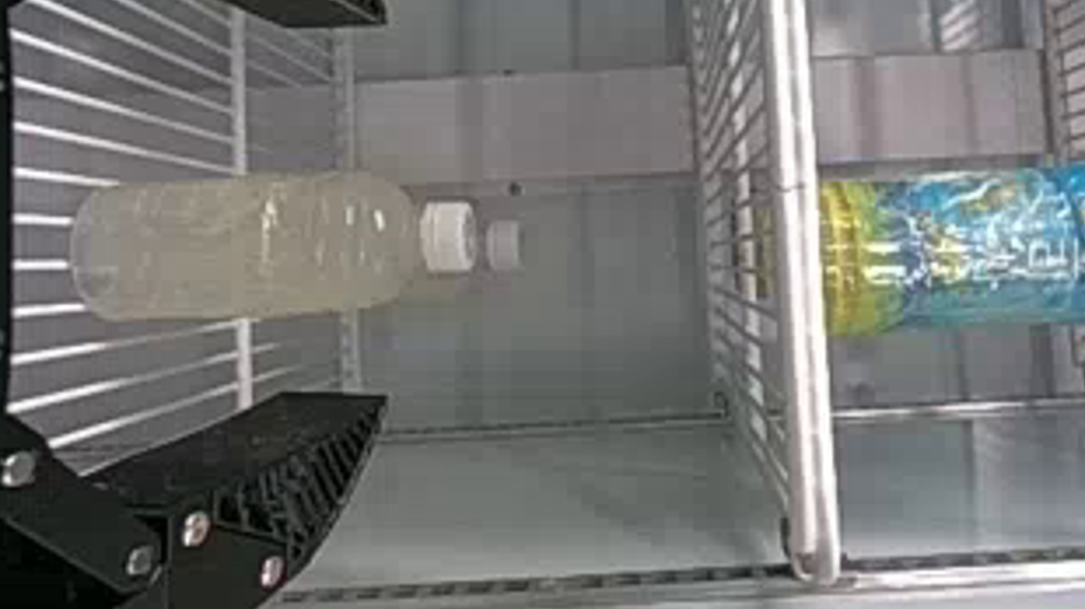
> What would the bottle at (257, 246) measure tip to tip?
15.9 centimetres
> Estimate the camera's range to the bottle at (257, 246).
30.1 centimetres
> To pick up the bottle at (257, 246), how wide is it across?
5.8 centimetres
